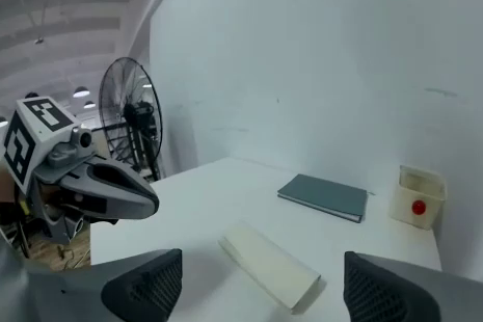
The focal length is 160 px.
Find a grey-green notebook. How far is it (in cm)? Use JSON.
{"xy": [322, 197], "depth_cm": 39.5}
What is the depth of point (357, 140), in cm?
40.7
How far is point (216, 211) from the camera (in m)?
0.39
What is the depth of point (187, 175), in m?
0.61
